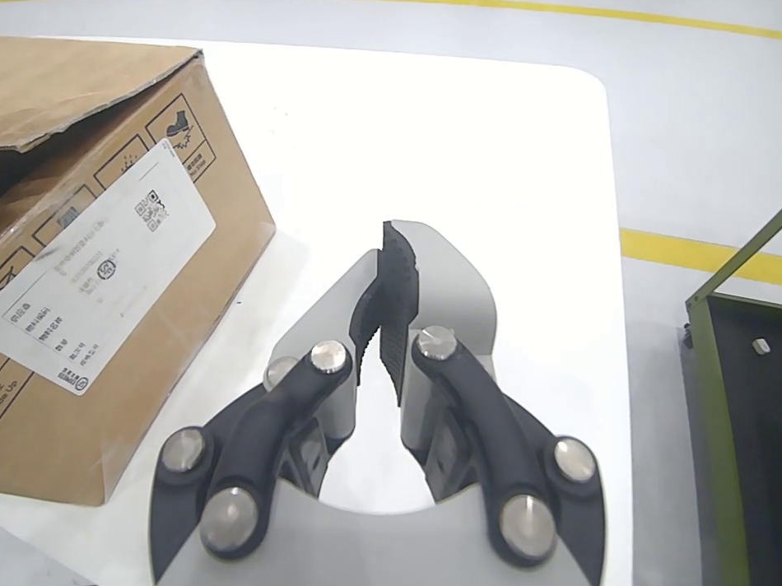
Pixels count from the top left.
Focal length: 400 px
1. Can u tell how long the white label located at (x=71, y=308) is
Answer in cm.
around 12.5 cm
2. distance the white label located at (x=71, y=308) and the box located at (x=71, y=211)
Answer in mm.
around 48 mm
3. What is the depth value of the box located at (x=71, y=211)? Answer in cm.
around 17.8 cm
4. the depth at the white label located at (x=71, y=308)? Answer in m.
around 0.189 m
